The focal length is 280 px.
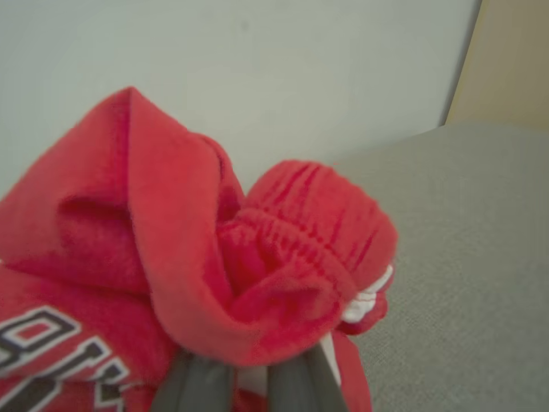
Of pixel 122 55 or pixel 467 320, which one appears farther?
pixel 122 55

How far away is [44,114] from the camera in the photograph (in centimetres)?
31.2

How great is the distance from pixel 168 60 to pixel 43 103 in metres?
0.16

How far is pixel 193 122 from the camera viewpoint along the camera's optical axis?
1.446 ft

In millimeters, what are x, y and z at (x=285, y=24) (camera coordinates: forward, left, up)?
(455, -17, 298)

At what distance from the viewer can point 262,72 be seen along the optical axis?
0.47 m

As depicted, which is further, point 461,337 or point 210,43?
point 210,43

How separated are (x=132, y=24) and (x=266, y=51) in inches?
8.26

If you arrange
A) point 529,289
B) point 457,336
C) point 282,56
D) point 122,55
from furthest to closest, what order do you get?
point 282,56, point 122,55, point 529,289, point 457,336

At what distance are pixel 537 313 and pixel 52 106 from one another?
0.51m

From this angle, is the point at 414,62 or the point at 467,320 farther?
the point at 414,62

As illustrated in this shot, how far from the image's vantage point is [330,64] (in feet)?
1.82

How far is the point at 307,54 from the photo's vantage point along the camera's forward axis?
0.51 meters

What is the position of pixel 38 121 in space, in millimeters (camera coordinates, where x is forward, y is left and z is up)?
(311, 282, 101)

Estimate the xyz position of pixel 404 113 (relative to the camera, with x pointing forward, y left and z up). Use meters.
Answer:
(0.784, -0.356, 0.254)

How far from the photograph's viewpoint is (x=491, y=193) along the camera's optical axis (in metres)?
0.36

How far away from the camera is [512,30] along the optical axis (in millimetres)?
669

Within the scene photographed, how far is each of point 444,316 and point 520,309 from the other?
6.4 centimetres

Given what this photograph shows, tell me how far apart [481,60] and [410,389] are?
882mm

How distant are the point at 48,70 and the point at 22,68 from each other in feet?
0.08

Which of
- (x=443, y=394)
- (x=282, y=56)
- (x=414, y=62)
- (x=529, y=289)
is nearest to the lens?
(x=443, y=394)

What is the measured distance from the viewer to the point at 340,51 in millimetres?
556

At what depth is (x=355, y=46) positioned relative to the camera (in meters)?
0.57
